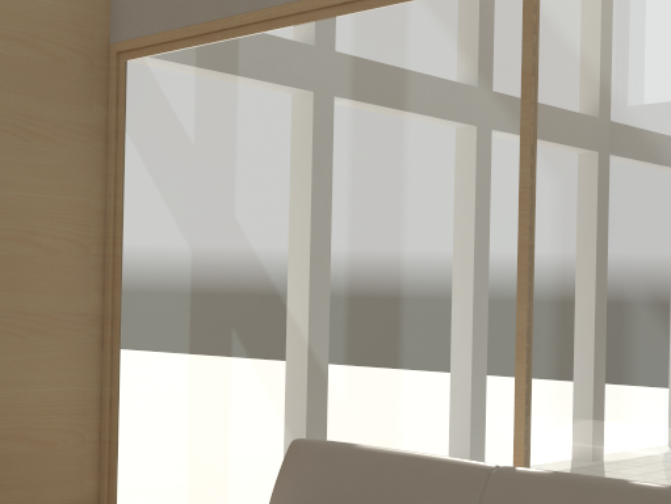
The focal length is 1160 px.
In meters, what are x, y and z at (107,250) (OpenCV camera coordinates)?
(-1.23, -0.01, 6.24)

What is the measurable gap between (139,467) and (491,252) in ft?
8.00

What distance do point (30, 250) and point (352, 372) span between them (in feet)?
6.29

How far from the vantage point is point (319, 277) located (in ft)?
17.1

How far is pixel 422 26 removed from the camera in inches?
192

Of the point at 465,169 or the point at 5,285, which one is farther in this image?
the point at 5,285

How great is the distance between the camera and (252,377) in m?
5.46

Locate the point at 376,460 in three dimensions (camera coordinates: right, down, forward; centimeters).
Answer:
(13, 69, 384)

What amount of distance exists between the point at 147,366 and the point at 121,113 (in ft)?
4.49

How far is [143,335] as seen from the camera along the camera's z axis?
19.8 feet

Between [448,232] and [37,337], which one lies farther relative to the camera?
[37,337]

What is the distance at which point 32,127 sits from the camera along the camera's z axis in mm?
5925

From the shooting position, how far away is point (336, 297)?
5.13 metres

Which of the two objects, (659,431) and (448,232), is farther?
(448,232)

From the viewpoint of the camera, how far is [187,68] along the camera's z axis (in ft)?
19.3

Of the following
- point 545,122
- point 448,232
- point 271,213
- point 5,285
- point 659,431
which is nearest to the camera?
point 659,431

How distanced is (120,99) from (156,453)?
74.7 inches

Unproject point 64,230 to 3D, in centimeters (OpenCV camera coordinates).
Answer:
(-141, -11, 606)

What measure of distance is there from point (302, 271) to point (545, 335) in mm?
1321

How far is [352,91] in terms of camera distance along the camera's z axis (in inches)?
202

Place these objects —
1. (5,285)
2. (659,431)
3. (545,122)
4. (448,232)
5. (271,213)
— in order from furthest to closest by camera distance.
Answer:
(5,285)
(271,213)
(448,232)
(545,122)
(659,431)

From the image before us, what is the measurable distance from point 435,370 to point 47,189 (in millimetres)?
2403

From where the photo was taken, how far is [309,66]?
5308 mm
